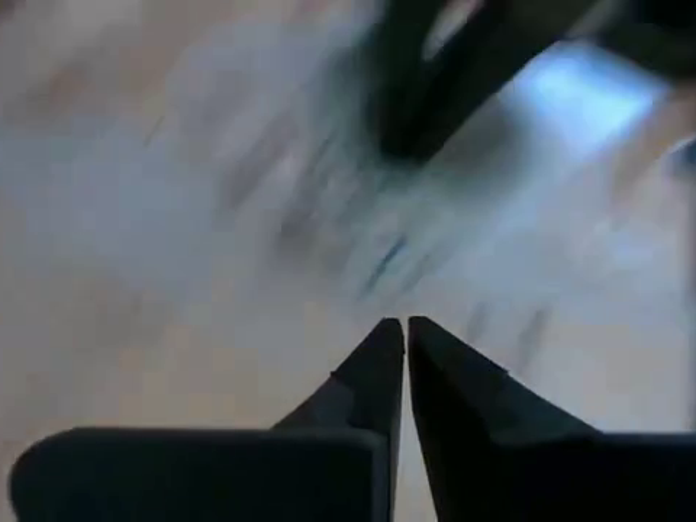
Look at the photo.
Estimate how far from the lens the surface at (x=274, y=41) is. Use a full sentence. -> Along the camera's viewing axis, the surface at (x=274, y=41) is 34.4 cm out.
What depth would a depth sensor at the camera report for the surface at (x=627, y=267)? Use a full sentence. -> From the viewpoint of this photo, the surface at (x=627, y=267) is 31.4 cm away.
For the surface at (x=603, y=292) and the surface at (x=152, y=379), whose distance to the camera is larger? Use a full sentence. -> In this photo, of the surface at (x=603, y=292) and the surface at (x=152, y=379), the more distant one is the surface at (x=603, y=292).
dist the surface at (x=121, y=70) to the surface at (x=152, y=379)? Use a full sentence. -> The surface at (x=121, y=70) and the surface at (x=152, y=379) sit about 19.7 cm from each other.
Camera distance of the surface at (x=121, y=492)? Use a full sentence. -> Measured from the camera, the surface at (x=121, y=492) is 3.6 cm away.
